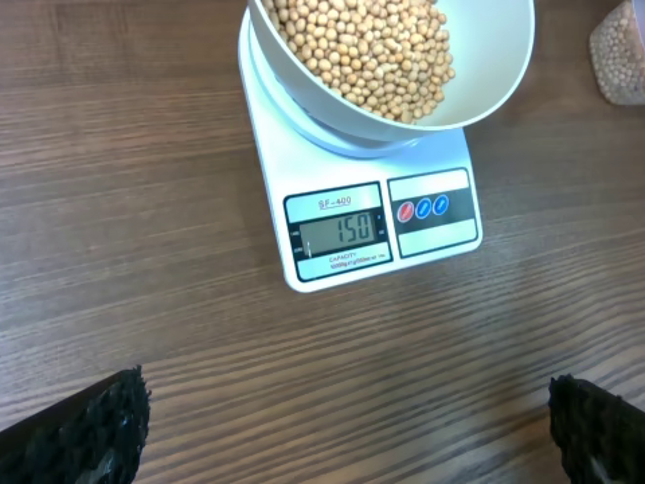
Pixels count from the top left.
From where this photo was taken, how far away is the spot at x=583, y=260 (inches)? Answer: The spot at x=583, y=260 sits about 14.2 in away.
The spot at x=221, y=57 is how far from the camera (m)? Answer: Maybe 0.297 m.
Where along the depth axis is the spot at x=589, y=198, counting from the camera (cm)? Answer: Depth: 37.2 cm.
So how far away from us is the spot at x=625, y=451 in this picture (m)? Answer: The camera is 0.069 m from the spot at x=625, y=451.
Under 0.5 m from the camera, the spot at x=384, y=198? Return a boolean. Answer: True
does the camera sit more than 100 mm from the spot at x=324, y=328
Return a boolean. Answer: True
